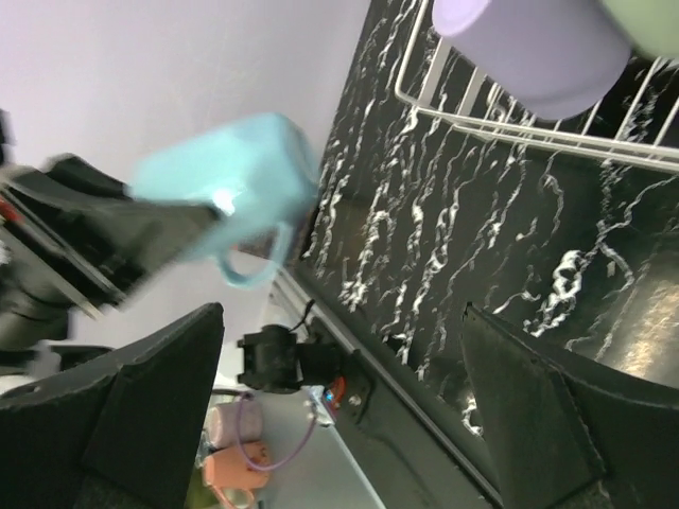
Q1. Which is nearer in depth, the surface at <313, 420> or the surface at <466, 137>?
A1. surface at <466, 137>

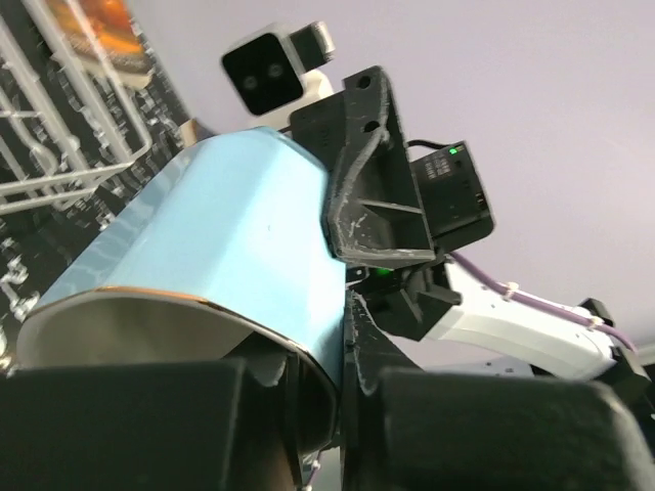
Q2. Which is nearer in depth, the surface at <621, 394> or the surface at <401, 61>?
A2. surface at <621, 394>

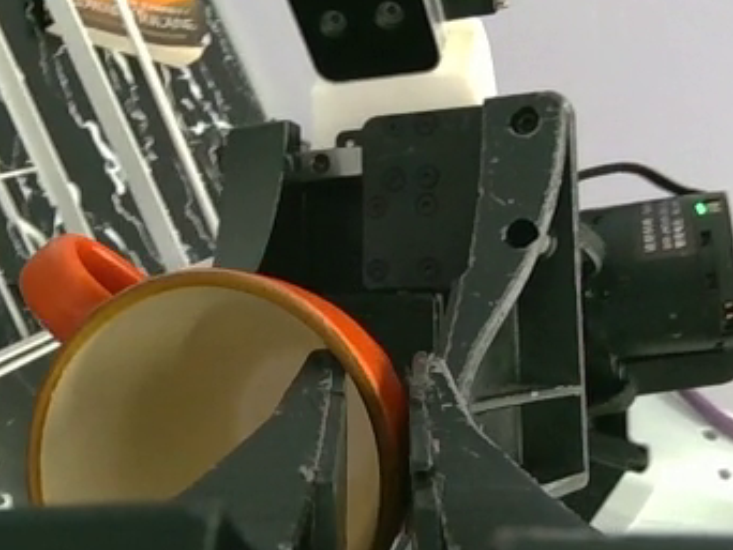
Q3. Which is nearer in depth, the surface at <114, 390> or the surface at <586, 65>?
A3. surface at <114, 390>

